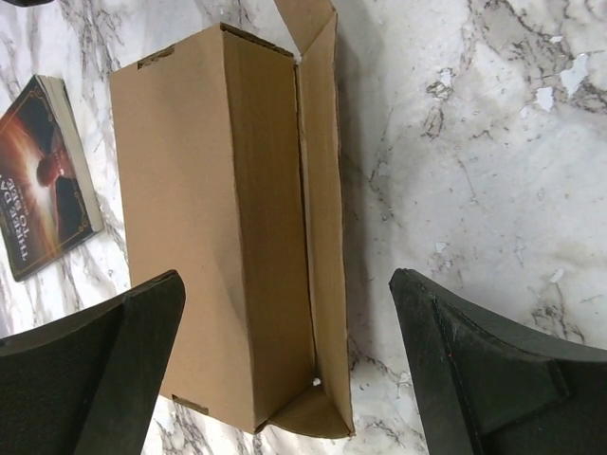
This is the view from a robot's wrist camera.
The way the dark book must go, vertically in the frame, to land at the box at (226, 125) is up.
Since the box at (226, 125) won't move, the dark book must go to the right in the image to meet it.
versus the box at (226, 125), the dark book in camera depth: farther
